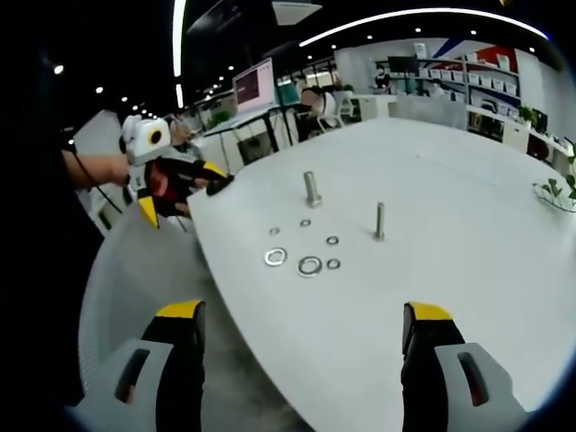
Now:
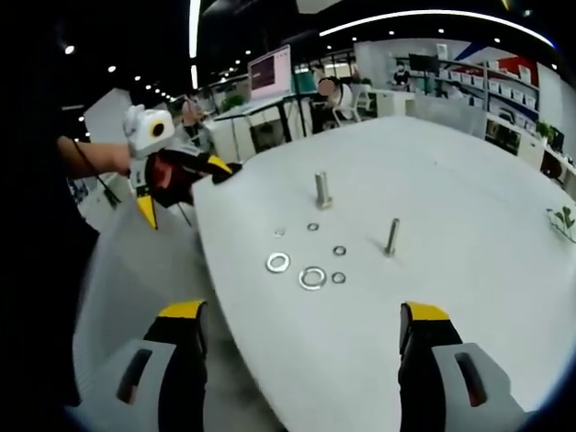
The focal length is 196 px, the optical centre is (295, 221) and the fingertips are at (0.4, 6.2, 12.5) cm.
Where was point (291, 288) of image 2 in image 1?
[289, 278]
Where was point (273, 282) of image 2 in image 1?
[271, 275]
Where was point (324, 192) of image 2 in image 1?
[314, 191]
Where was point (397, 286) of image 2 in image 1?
[389, 266]
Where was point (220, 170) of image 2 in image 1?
[215, 175]
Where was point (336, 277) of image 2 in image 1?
[331, 263]
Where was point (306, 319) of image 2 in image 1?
[306, 304]
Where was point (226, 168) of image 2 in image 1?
[221, 173]
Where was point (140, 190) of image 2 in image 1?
[140, 193]
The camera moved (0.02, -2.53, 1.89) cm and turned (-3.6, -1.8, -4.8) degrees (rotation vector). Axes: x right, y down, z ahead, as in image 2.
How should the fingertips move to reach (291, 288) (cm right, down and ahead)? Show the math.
Match in image 1: (289, 278)
Lens distortion: small
Without the rotation = (289, 278) rotated by (3.6, 1.8, 4.8) degrees = (291, 264)
Disparity in y = 264 - 288 = -24 px
Pixels from centre = 264 - 221 = 43 px
Depth = (focal length · move down - pixels from centre · move ahead) / disparity = (196 · (-2.53) - 43 · 1.89) / (-24) = (-495.88 - 81.27) / (-24) = -577.15 / (-24) = 24.0 cm
Right of the camera ≈ -0.5 cm
Down from the camera ≈ 8.6 cm
From the fingertips = (right, down, depth) - fingertips = (-0.5, 8.6, 24.0) - (0.4, 6.2, 12.5) = (-0.9, 2.4, 11.5) cm
Would closing now pinch that exact spot? no
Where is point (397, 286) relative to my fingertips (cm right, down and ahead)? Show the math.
Match in image 1: (389, 266)
Lens distortion: too large to triangulate
Depth by eye ≈ 20.2 cm
Right of the camera ≈ 12.1 cm
Down from the camera ≈ 7.8 cm
From the fingertips = (right, down, depth) - fingertips = (12.1, 7.8, 20.2) - (0.4, 6.2, 12.5) = (11.7, 1.6, 7.7) cm
Would closing now pinch that exact spot? no
